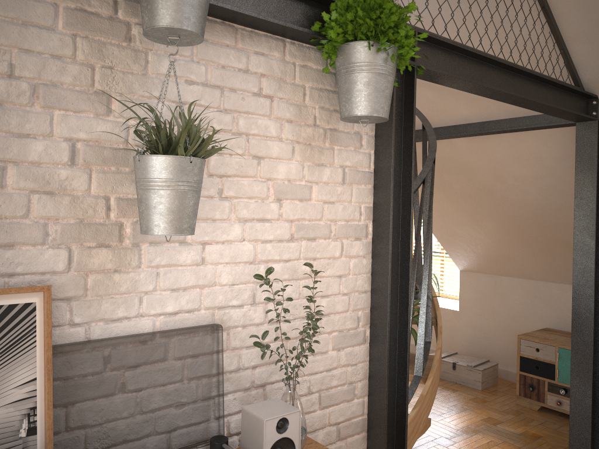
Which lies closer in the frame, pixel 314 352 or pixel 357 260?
pixel 314 352

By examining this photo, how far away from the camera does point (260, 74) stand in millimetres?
1768

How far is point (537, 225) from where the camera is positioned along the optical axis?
4562mm

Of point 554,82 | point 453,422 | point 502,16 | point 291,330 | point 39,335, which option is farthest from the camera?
point 453,422

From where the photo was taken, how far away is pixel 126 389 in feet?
4.81

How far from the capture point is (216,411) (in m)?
1.63

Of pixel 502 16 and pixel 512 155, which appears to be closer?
pixel 502 16

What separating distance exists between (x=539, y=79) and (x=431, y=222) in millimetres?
989

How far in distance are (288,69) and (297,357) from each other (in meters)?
0.98

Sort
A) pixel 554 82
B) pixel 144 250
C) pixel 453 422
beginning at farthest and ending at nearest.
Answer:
1. pixel 453 422
2. pixel 554 82
3. pixel 144 250

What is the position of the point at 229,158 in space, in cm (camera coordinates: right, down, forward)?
(-23, -15, 169)

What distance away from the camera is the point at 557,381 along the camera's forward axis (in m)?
4.48

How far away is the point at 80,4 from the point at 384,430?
1.82 m

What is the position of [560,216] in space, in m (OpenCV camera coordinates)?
(2.16, 0.12, 4.30)

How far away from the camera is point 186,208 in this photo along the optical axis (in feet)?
4.36

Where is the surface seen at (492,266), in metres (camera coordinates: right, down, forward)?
(2.05, 0.68, 5.50)

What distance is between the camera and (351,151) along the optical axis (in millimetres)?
2039

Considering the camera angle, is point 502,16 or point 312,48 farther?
point 502,16

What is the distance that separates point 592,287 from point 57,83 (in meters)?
3.21

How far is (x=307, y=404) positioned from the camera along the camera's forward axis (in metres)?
1.91

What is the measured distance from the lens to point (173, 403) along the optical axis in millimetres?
1549

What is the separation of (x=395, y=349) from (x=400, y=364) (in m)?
0.06

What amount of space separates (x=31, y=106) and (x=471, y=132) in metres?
3.30
